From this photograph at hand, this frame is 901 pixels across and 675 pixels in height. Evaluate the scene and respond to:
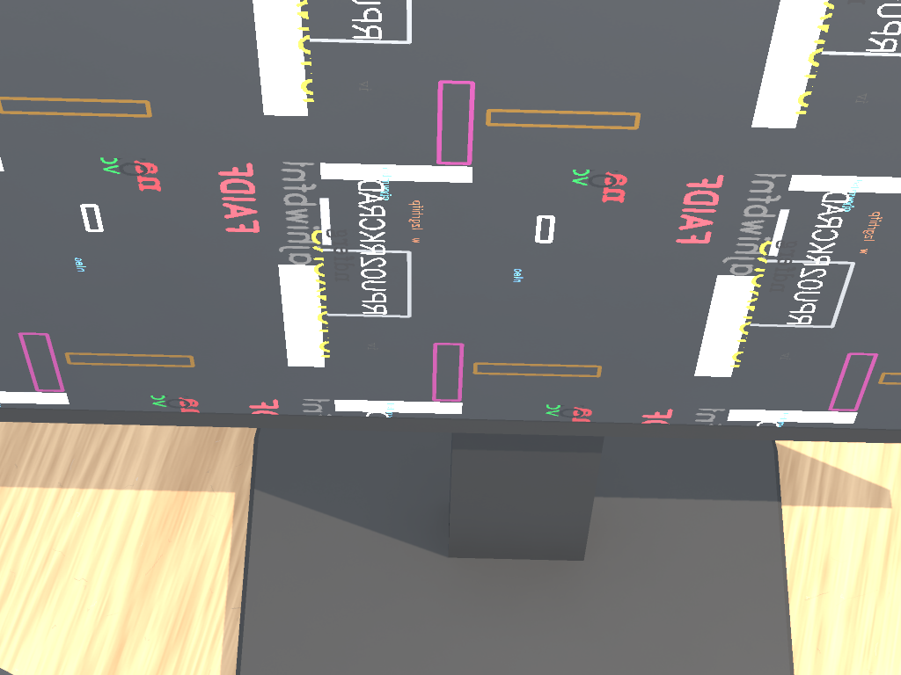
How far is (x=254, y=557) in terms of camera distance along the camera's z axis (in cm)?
83.7

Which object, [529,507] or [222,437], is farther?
[222,437]

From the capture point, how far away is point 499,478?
0.780 metres

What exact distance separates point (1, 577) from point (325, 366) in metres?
0.223

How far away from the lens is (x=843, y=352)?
679 millimetres

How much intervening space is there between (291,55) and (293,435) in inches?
13.15

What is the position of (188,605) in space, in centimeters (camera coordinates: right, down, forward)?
(-10.6, 10.8, 83.7)

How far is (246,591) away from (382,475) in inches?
2.97

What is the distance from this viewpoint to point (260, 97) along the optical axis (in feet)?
1.873

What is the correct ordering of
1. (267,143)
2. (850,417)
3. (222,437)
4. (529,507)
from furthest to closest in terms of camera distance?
1. (222,437)
2. (529,507)
3. (850,417)
4. (267,143)

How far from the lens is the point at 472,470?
775 mm

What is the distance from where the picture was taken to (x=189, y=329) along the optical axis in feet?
2.212

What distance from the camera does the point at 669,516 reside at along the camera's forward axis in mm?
850

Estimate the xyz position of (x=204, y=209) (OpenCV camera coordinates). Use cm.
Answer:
(-7.3, -3.8, 61.7)

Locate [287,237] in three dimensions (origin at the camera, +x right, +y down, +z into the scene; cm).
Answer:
(-5.0, -3.0, 62.8)

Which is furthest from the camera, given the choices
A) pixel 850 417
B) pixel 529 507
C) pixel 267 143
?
pixel 529 507

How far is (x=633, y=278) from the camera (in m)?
0.644

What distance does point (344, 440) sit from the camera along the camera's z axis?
2.842 feet

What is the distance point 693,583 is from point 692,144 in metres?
0.294

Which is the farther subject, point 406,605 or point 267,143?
point 406,605

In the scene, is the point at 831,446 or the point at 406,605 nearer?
the point at 406,605

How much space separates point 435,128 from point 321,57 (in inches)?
1.69

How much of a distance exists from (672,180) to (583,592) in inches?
10.83
